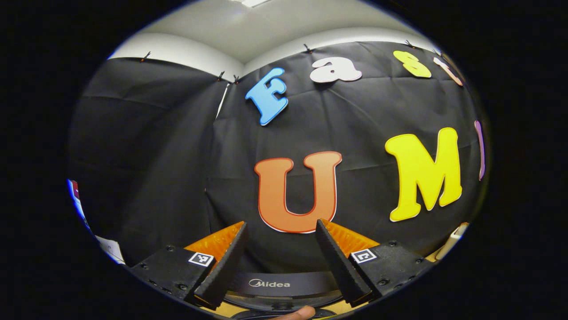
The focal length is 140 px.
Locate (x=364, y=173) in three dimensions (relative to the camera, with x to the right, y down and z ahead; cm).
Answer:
(23.1, 3.8, 35.0)

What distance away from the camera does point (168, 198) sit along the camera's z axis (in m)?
0.44

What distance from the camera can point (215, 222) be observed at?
50.7 cm

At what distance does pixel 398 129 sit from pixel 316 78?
1.301 ft

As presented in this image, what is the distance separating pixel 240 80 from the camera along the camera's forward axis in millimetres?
756

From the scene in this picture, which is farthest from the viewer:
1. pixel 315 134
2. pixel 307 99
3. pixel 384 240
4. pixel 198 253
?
pixel 307 99

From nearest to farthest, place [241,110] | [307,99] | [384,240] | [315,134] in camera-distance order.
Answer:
[384,240]
[315,134]
[307,99]
[241,110]

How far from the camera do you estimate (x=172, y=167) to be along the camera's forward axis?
19.19 inches

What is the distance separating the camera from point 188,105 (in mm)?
583

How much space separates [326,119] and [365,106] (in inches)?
5.91

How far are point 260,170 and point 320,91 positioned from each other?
0.42m

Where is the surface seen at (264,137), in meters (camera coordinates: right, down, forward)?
(-0.076, -0.111, 0.549)

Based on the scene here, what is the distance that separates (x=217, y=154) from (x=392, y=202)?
698mm

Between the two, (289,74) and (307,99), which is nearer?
(307,99)

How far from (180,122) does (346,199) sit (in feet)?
2.63

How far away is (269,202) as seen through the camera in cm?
44.1

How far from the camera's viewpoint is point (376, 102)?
354mm

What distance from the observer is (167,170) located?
46.7 centimetres

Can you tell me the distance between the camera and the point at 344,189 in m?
0.37

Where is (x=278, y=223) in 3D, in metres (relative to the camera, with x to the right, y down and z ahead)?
(-0.017, 0.221, 0.406)

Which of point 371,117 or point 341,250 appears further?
point 371,117

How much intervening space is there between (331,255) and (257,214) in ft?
1.31
